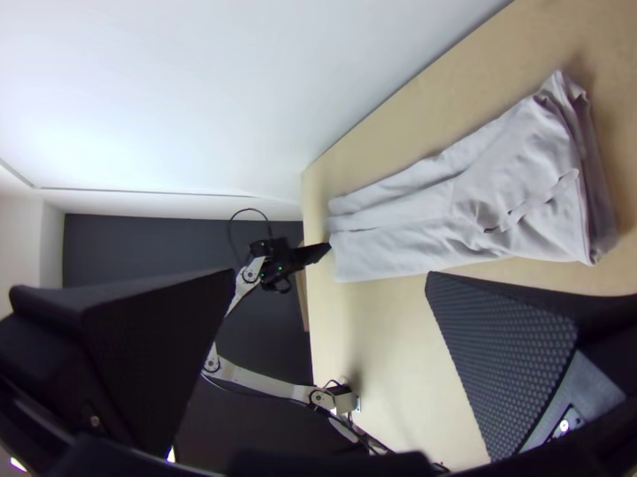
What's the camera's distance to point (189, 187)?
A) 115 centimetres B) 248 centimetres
A)
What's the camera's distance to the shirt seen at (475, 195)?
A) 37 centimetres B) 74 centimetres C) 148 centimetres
A)
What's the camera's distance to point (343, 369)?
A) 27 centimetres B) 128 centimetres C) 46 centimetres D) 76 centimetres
D)
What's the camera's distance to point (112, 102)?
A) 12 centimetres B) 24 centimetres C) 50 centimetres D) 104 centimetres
C)
